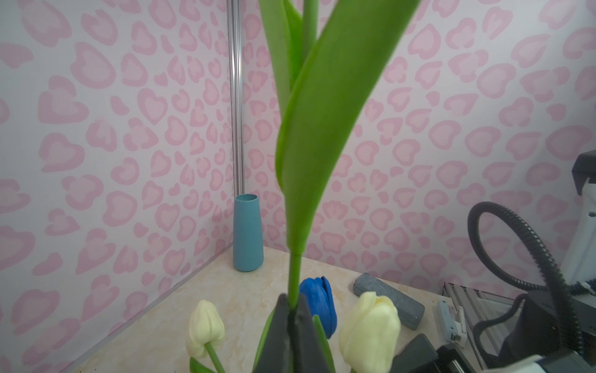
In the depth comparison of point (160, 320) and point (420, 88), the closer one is point (160, 320).
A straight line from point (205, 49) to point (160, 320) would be sixty-nine centimetres long.
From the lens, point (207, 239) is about seventy-two centimetres away.
